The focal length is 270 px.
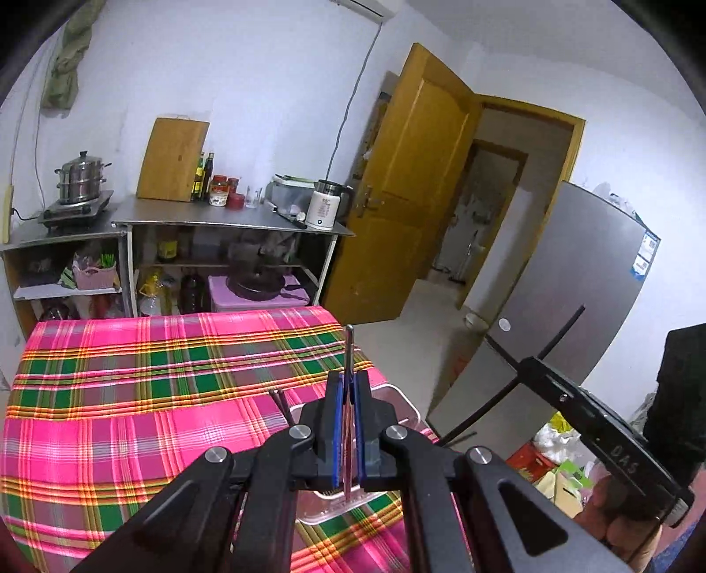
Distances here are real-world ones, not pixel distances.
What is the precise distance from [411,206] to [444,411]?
4.112 ft

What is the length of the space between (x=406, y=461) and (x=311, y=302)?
150.7cm

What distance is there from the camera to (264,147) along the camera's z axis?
127.8 centimetres

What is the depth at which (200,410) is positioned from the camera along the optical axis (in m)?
0.342

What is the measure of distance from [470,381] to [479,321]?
1756 millimetres

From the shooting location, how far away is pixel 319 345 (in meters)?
0.578

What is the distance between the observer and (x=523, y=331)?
94.1cm

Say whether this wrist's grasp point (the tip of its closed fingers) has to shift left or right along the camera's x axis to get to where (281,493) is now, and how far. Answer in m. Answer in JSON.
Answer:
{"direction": "left", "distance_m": 0.017}

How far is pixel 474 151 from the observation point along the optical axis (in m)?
2.708

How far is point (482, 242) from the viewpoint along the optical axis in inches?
143.26

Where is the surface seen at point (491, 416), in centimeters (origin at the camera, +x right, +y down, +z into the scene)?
(64.6, 49.4, 105.0)

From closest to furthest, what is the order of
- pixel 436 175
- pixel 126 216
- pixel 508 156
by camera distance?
pixel 126 216 < pixel 436 175 < pixel 508 156

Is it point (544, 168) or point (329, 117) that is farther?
point (544, 168)

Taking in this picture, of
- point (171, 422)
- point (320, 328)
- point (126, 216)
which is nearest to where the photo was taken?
point (171, 422)

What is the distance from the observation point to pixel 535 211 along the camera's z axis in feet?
7.076

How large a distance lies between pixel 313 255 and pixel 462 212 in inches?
104.29

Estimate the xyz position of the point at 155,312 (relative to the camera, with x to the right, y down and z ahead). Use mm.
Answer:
(-1008, 22, 1143)

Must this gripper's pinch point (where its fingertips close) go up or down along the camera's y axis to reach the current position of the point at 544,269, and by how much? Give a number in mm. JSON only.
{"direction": "up", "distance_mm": 186}

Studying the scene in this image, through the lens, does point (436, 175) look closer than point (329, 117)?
No

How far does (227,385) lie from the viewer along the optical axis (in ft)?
1.318

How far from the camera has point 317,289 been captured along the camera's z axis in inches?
59.49

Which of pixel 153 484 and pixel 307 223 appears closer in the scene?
pixel 153 484

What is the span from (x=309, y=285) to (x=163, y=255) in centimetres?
86.8

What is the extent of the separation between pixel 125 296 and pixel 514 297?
167.4 cm

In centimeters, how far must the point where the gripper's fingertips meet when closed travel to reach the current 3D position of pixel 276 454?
6.6

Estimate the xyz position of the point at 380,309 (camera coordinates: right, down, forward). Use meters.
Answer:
(0.233, 0.010, 2.097)

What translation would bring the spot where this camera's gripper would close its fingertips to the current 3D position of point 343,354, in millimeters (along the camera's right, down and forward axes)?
(-14, 62, 439)
